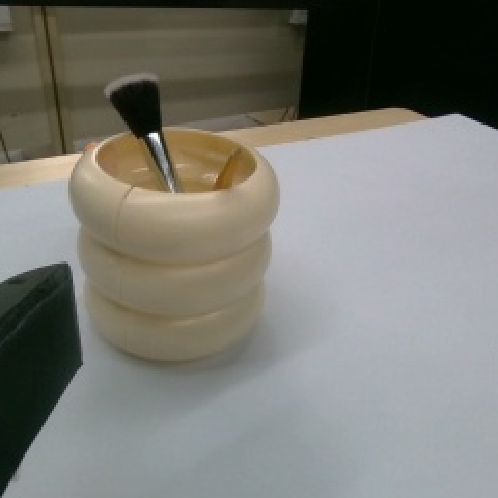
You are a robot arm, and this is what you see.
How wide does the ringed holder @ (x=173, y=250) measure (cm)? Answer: approximately 9 centimetres
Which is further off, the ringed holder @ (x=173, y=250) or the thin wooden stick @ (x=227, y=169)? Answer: the thin wooden stick
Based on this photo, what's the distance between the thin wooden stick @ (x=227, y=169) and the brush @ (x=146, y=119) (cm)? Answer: approximately 5 centimetres
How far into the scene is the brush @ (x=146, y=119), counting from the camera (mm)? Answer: approximately 231 millimetres
